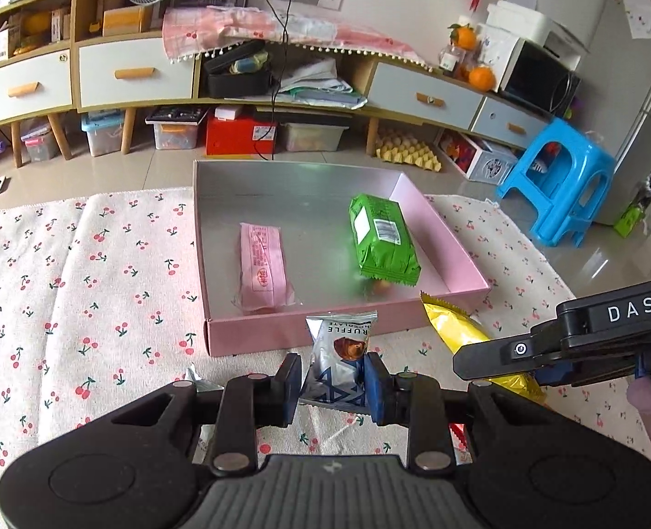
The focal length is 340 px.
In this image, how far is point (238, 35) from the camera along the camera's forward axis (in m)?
0.764

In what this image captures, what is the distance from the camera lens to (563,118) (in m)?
1.185

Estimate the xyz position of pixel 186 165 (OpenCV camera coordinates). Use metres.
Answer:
(-0.426, -0.308, 0.959)

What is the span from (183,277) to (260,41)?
0.838 meters

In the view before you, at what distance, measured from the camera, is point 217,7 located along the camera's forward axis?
78.4 centimetres

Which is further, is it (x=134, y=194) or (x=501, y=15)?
(x=501, y=15)

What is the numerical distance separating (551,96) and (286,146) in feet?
3.721

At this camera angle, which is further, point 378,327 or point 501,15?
point 501,15

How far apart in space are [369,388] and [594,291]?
1433mm

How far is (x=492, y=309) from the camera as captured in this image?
336 mm

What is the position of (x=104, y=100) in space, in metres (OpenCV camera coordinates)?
(-0.645, -0.488, 0.764)

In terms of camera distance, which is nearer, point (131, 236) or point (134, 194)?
point (131, 236)

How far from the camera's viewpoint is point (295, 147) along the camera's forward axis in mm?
1124

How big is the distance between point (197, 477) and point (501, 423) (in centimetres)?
6.8

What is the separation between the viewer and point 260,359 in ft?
0.766

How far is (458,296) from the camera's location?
0.891 ft

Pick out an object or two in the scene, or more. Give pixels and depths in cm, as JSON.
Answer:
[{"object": "pink wrapped wafer bar", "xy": [263, 268], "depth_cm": 25.7}, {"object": "green plastic biscuit pack", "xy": [383, 241], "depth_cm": 29.3}]

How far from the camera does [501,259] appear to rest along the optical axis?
40.4 centimetres
